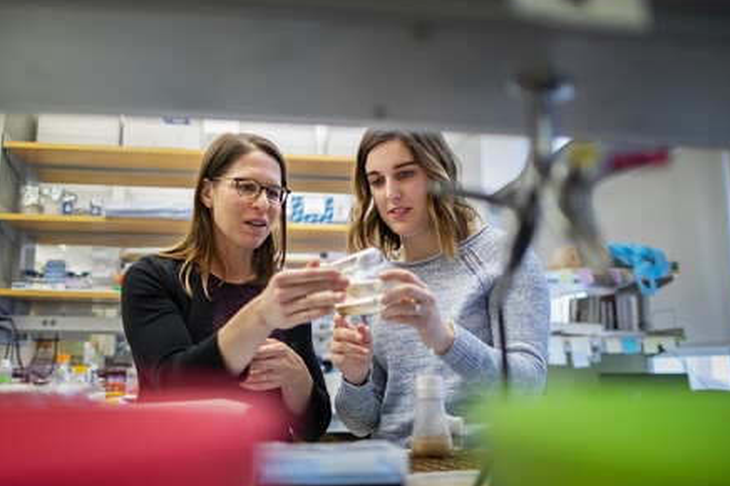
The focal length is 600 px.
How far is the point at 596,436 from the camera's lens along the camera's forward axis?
35 centimetres

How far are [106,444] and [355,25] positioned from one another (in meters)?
0.31

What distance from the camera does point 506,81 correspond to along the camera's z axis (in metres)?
0.46

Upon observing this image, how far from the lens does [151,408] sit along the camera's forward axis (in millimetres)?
400

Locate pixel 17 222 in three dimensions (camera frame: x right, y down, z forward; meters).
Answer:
(-2.02, -0.12, 3.38)

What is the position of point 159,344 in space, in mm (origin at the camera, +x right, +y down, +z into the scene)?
(-426, 210, 1217)

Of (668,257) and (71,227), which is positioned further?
(668,257)

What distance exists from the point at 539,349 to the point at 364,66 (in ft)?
3.14

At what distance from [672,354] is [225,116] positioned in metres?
4.21

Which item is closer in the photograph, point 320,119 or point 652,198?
point 320,119

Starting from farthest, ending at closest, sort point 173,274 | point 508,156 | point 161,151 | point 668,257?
point 508,156 → point 668,257 → point 161,151 → point 173,274

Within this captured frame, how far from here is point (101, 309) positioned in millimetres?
3732

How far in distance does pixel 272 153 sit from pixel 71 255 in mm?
6409

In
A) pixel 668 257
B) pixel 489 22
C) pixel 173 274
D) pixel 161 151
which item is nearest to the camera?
pixel 489 22

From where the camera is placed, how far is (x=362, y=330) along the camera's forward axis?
122 centimetres

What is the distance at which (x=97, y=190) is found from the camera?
5.91 metres

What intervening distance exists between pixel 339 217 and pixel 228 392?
8.33 feet

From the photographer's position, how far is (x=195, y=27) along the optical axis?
0.41 meters

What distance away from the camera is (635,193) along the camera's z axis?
14.8 feet

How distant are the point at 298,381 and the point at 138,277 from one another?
0.43m

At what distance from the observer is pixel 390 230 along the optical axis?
158 centimetres

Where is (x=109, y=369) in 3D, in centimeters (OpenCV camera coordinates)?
(-161, 80, 368)

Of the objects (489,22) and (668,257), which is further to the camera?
(668,257)
